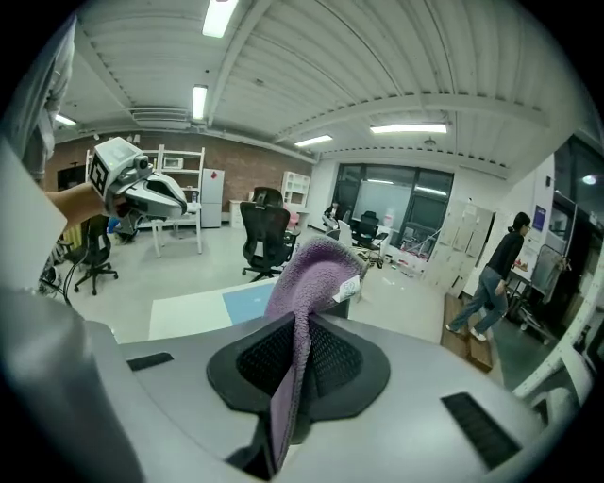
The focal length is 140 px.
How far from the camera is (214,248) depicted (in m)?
2.38

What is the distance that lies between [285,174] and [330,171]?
1.58 meters

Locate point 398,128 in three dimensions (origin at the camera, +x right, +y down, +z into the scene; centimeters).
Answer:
(147.5, -178.5, 156.2)

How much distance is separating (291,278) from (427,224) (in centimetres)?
414.8

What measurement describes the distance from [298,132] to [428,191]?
351.8cm

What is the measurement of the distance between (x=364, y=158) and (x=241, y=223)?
4040mm

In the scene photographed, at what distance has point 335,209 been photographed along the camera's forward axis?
156.18 inches

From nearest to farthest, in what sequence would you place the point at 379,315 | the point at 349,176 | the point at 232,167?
the point at 379,315, the point at 232,167, the point at 349,176

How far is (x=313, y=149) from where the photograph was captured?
4462mm

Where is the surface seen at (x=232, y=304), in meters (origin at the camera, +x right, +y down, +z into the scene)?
(-0.230, 0.195, 0.423)

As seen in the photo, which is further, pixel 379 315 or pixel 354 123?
pixel 354 123

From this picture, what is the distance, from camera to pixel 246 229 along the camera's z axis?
4.608ft

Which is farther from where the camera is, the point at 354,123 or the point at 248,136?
the point at 248,136

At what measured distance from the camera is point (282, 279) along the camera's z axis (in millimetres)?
122

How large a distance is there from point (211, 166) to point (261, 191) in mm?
3395

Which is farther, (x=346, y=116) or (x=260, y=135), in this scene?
(x=260, y=135)

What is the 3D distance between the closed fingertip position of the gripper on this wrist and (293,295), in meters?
0.01

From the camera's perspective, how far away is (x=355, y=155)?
3.83m

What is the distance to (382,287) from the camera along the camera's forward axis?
2.17 metres

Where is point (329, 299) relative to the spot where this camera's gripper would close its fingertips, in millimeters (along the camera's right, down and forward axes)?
(29, -9, 4)

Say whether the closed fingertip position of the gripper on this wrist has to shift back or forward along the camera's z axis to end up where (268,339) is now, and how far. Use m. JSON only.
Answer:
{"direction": "back", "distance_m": 0.033}

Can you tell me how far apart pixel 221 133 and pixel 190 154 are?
1013mm

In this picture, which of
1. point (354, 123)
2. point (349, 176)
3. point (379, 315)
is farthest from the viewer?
point (349, 176)

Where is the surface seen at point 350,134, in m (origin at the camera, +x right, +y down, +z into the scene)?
(1.182, -2.718, 2.869)

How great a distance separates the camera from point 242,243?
2817mm

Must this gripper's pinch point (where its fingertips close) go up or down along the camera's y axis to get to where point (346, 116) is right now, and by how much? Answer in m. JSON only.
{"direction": "up", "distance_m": 2.245}

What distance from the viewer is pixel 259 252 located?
1.44 m
